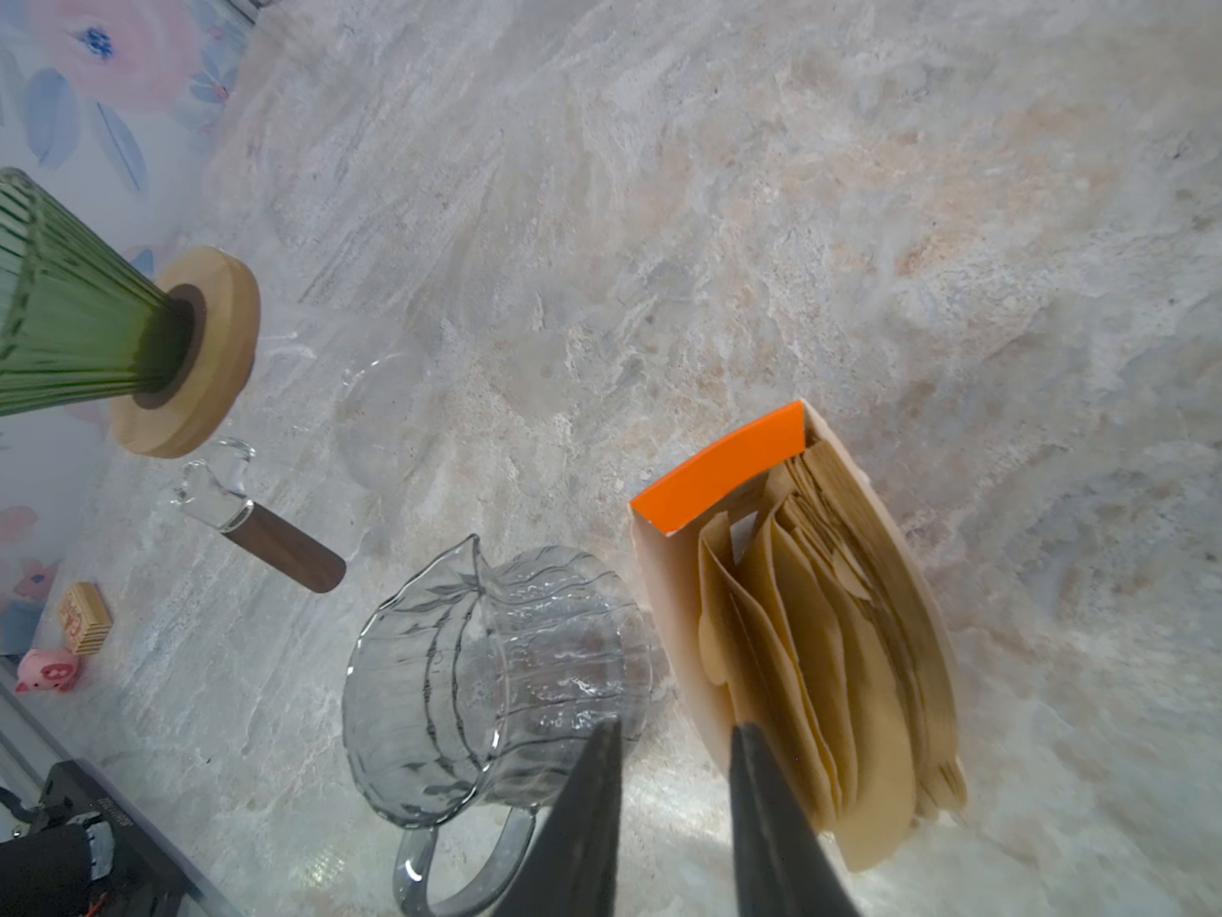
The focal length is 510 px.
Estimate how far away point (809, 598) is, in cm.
14.5
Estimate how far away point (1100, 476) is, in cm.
19.8
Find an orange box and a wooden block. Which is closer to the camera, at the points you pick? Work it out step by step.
Orange box: at (716, 482), depth ≈ 14.2 cm
Wooden block: at (85, 616), depth ≈ 44.3 cm
Comparison: 14.2 < 44.3
Closer: orange box
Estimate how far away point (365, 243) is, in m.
0.417
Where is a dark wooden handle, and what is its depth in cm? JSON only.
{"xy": [268, 536], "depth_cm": 27.3}
